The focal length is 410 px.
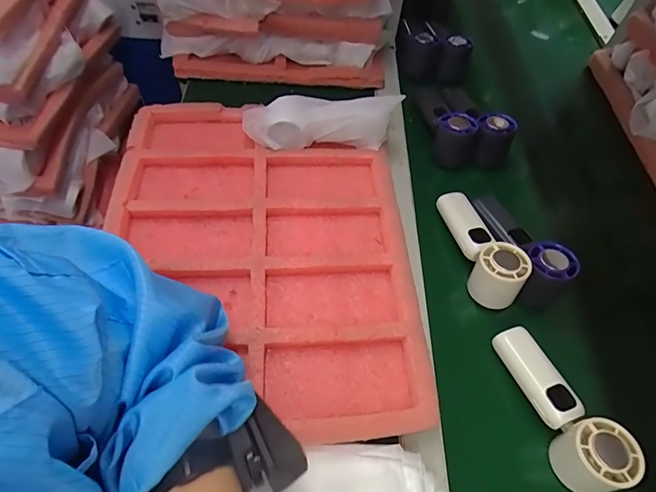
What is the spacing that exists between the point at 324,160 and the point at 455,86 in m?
0.295

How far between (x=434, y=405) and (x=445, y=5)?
79.5 cm

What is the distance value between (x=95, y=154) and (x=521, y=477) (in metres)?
0.787

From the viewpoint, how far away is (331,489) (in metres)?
0.318

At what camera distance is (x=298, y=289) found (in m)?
0.453

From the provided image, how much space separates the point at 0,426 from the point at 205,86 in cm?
59.6

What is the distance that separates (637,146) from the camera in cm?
62.8

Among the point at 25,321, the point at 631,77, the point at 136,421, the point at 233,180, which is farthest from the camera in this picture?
the point at 631,77

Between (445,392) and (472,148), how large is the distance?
1.086ft

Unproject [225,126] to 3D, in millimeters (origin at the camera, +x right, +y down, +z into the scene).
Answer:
(-146, -171, 586)

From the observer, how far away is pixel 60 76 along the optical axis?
23.68 inches

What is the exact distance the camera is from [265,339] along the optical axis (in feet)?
1.304

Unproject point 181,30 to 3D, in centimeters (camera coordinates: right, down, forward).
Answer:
(-21.8, -32.1, 61.3)

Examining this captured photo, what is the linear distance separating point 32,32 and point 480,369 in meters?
0.683

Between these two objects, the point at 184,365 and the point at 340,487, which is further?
the point at 340,487

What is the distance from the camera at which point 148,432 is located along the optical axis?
254 mm

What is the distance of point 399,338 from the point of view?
0.424 metres

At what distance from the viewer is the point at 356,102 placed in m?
0.528

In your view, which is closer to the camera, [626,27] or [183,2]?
[183,2]

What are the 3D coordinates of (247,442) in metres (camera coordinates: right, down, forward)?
(-0.054, 0.131, 0.275)

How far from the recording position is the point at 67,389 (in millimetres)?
221

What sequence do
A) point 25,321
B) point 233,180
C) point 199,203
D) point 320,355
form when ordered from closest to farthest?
point 25,321 < point 320,355 < point 199,203 < point 233,180

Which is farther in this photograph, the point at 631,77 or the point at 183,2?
the point at 631,77
